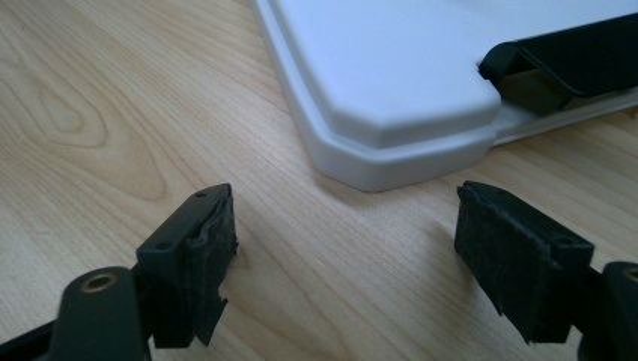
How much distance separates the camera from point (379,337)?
Approximately 9.7 centimeters.

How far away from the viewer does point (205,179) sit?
Approximately 12.0 centimeters.

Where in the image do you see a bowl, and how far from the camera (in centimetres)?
There isn't a bowl in this view.

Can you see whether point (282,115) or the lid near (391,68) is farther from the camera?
Point (282,115).

